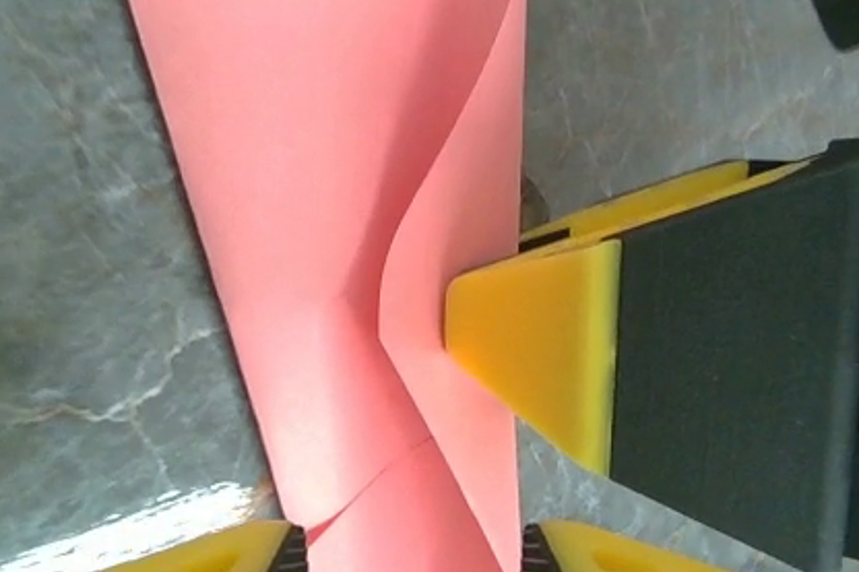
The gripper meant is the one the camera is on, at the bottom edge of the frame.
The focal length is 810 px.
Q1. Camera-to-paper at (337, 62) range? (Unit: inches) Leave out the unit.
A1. 5.5

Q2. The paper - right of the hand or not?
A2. No.

